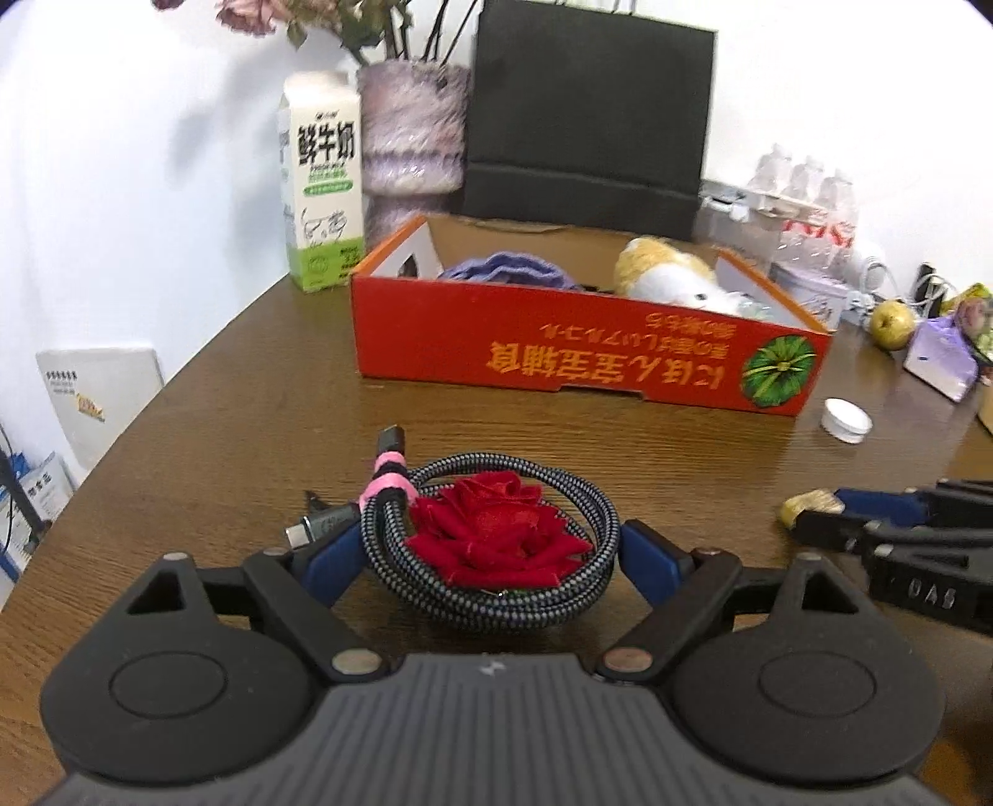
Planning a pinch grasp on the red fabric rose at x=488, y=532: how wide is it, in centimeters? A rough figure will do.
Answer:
5
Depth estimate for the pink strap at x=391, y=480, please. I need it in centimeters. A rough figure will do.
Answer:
15
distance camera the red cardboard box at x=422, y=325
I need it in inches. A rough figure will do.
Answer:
11
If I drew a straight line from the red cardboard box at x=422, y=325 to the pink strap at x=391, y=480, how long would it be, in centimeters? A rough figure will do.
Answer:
14
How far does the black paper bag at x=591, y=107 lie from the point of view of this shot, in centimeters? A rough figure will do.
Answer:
39
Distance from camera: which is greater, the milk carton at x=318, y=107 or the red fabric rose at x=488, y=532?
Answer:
milk carton
